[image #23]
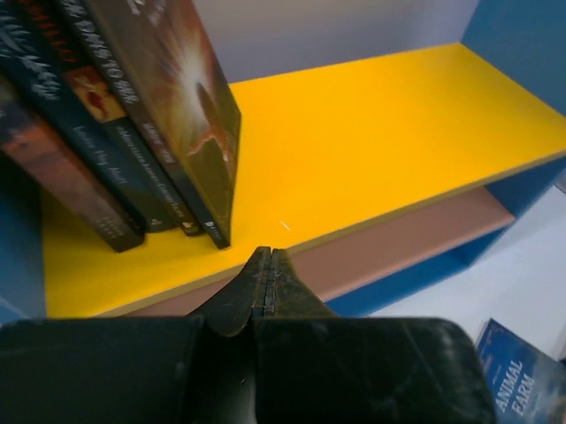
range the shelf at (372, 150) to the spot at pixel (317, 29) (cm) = 20.2
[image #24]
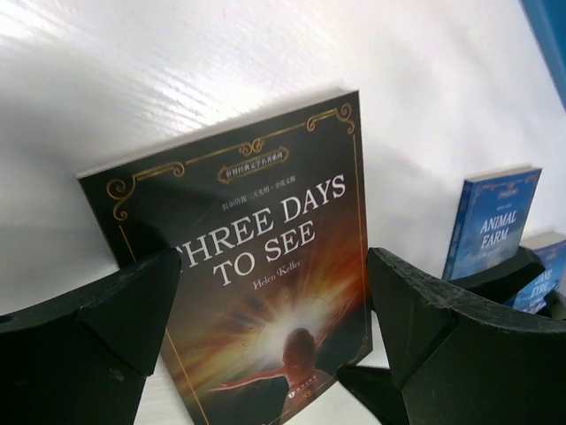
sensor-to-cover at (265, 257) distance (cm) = 19.0
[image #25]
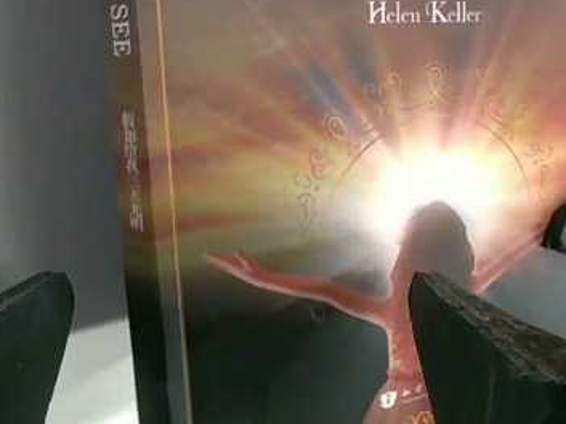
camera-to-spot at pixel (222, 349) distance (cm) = 14.1
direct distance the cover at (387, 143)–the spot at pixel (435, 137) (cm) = 1.4
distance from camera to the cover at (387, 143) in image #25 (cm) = 15.1
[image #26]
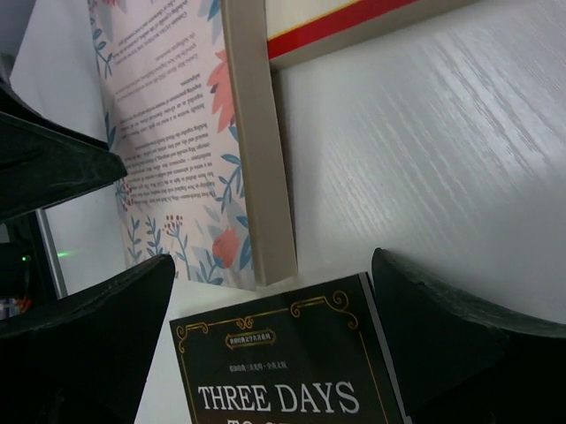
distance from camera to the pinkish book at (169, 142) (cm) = 18.4
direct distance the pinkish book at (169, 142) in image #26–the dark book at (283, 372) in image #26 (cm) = 13.1
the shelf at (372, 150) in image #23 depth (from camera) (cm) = 30.1
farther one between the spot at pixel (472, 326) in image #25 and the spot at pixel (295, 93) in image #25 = spot at pixel (295, 93) in image #25
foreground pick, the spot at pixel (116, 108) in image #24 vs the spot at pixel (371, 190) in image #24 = spot at pixel (116, 108) in image #24
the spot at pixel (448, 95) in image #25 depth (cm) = 15.7
